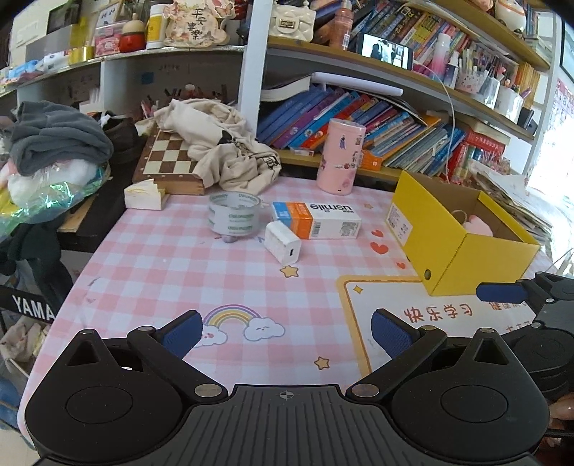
Q1. the depth at point [416, 186]? Round it.
A1. Maybe 0.42 m.

Q2. Find the depth of point [475, 199]. Round it.
A2. 0.51 m or so.

Q3. Depth of point [403, 291] from the viewer? Round it.
A3. 0.37 m.

Q4. If I'm looking through this camera, how far away is point [267, 120]? Round it.
A4. I'd say 0.63 m.

Q5. distance camera point [151, 353]
Round it.
A5. It's about 0.07 m away.

Q6. what is distance of point [58, 224] to the camera
Round it.
A6. It's 0.33 m away.

Q7. Depth estimate for point [69, 189], please. Round it.
A7. Its depth is about 0.29 m.

